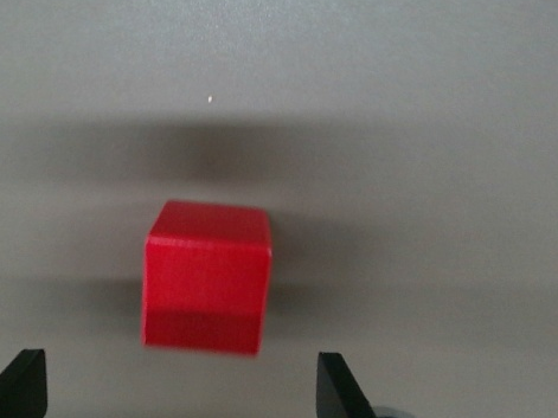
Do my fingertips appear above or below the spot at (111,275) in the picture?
Below
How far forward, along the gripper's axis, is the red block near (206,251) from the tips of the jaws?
~1.9 centimetres
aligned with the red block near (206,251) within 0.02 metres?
No
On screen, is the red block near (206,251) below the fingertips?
No
